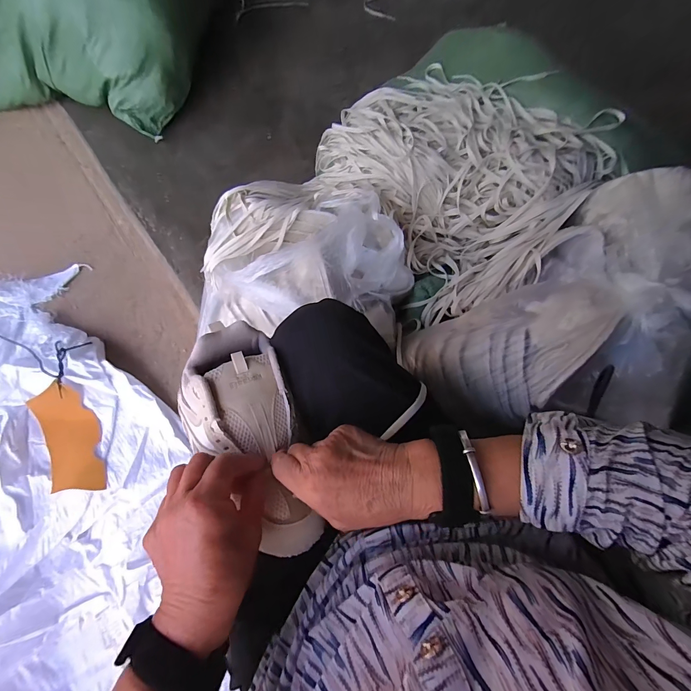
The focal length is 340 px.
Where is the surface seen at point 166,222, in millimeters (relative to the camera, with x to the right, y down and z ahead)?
(-481, -330, 902)

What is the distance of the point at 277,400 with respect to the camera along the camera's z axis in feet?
1.108

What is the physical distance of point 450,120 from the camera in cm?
58.8

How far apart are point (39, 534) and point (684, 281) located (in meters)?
1.123

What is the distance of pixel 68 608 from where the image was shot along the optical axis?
64.2cm

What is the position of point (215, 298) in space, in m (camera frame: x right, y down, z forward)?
(-0.260, -0.094, 0.672)

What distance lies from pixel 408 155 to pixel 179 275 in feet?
2.057

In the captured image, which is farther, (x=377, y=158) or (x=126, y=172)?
(x=126, y=172)

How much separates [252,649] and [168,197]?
3.338 feet

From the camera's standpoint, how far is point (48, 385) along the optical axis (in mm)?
726

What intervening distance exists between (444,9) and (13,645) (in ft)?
7.338

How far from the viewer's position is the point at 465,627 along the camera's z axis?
0.198 meters

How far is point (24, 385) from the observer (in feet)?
2.393

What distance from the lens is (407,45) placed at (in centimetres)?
131.7

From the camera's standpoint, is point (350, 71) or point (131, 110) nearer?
point (131, 110)

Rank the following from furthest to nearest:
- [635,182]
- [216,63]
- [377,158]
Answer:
[216,63]
[377,158]
[635,182]

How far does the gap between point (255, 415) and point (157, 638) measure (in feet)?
0.539

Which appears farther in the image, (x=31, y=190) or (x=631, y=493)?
(x=31, y=190)

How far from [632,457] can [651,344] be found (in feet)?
0.933

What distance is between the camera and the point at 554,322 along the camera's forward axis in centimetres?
43.8

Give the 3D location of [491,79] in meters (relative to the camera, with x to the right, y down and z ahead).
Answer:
(0.263, -0.478, 0.603)

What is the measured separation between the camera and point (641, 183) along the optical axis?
434 millimetres

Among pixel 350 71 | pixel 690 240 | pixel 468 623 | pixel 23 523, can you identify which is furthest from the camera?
pixel 350 71
